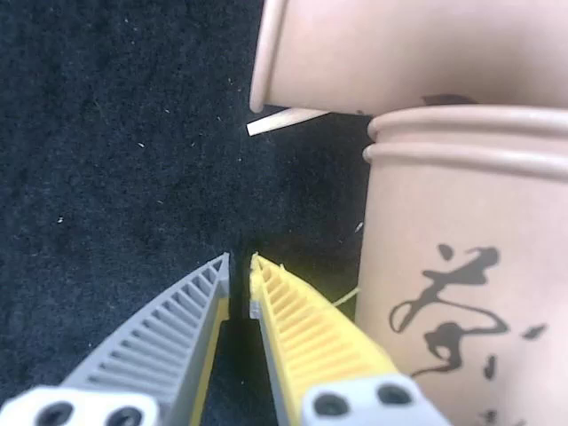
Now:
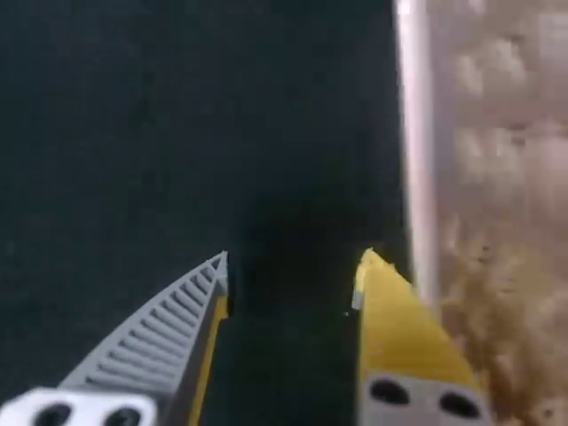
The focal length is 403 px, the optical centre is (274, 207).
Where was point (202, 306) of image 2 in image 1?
on the gripper
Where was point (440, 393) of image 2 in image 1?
on the gripper
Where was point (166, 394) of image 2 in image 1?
on the gripper
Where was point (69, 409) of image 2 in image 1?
on the gripper
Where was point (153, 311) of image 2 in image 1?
on the gripper
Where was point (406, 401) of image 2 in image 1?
on the gripper
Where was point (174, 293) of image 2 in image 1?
on the gripper
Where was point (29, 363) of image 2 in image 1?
out of view
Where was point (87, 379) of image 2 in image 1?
on the gripper
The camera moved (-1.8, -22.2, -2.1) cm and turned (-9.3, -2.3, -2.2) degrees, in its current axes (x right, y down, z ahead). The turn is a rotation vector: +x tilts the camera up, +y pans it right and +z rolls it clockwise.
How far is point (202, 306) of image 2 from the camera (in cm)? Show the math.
Match in image 1: it moves with the camera, so can't triangulate
Estimated depth ≈ 10.2 cm
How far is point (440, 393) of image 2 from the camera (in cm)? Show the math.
Match in image 1: it moves with the camera, so can't triangulate
Estimated depth ≈ 7.5 cm
